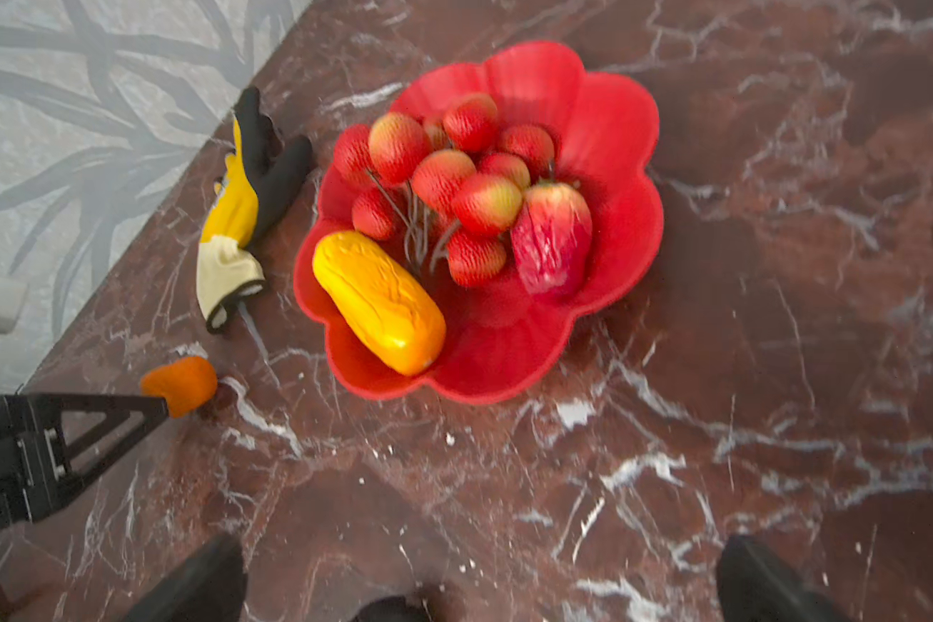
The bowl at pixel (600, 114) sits 0.277 metres from the gripper's fingertips.
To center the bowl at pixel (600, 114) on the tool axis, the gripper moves 0.085 metres right and 0.036 metres up.
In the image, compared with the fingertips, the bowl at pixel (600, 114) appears higher.
